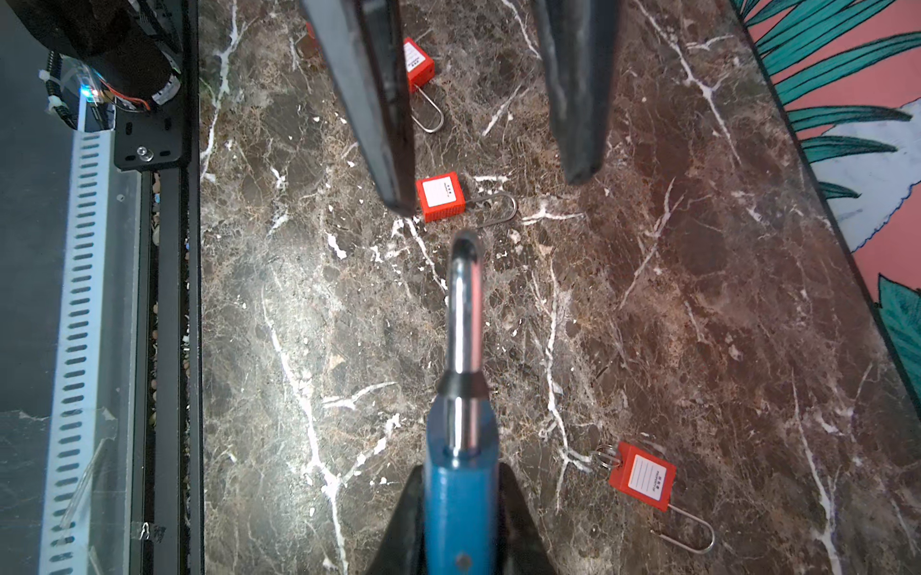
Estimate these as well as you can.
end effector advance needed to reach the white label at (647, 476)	129 mm.
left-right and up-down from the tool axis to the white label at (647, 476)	174 mm to the right; 179 mm down.
